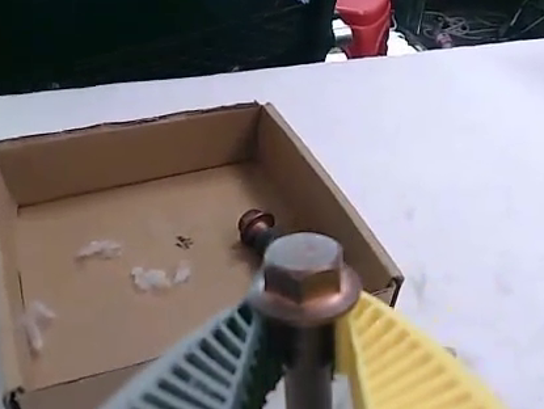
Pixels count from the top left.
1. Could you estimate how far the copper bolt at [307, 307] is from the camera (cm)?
Looking through the camera, the copper bolt at [307, 307] is about 11.2 centimetres away.
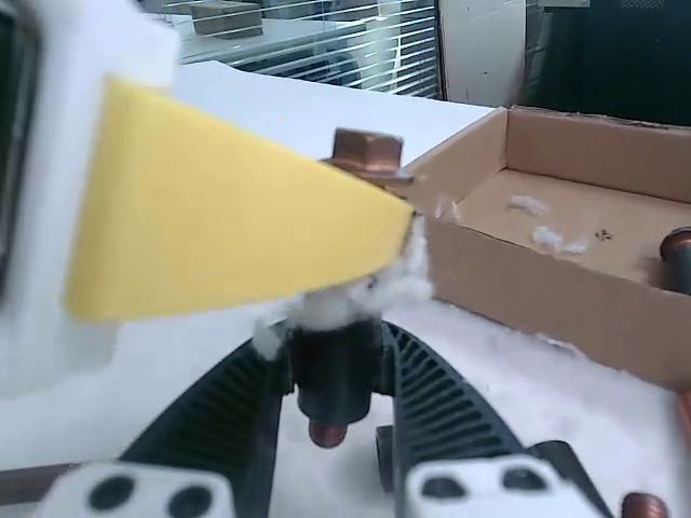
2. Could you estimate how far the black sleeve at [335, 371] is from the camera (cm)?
Looking through the camera, the black sleeve at [335, 371] is about 11.6 centimetres away.
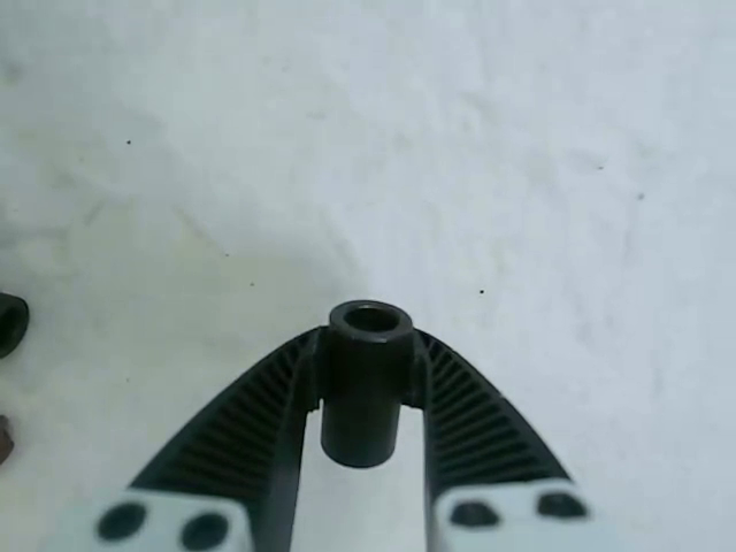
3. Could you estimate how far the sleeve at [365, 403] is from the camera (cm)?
Looking through the camera, the sleeve at [365, 403] is about 12.4 centimetres away.
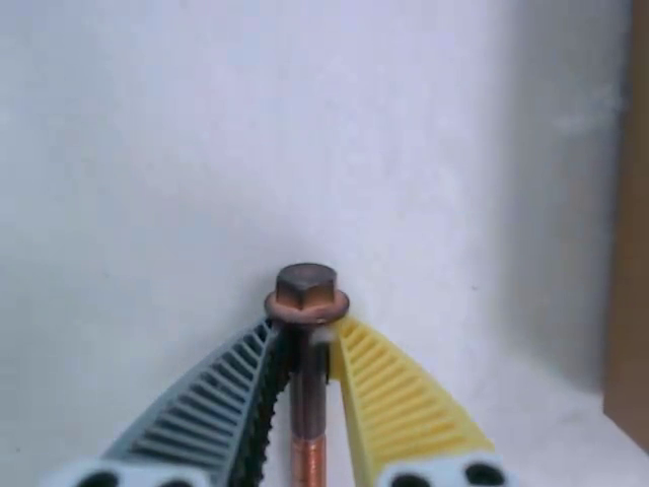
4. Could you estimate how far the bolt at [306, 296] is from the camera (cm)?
Looking through the camera, the bolt at [306, 296] is about 11.4 centimetres away.
